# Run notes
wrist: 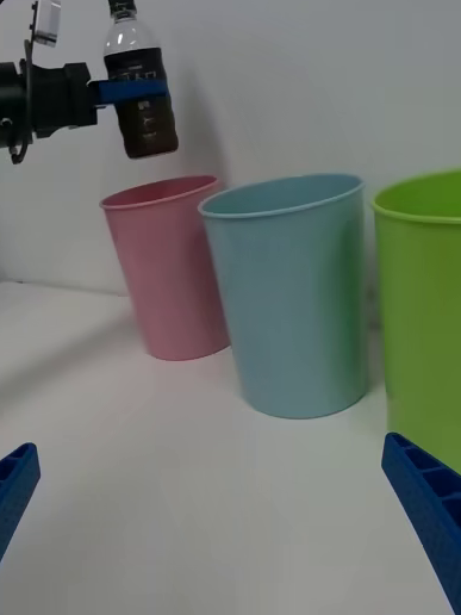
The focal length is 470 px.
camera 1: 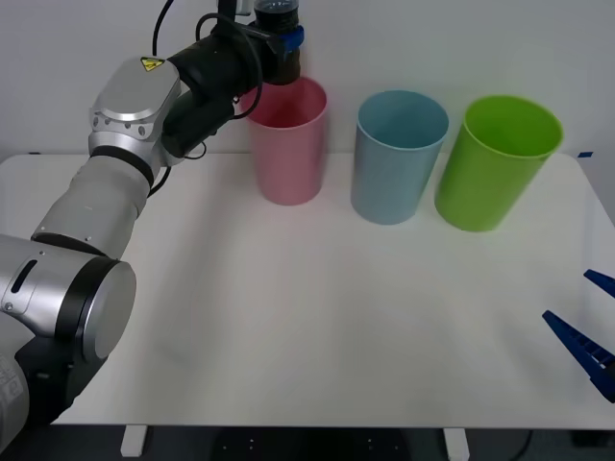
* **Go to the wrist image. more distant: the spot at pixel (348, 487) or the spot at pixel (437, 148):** the spot at pixel (437, 148)
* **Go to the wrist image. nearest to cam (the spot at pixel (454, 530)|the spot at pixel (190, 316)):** the spot at pixel (454, 530)
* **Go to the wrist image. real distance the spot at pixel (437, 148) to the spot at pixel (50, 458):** 494 mm
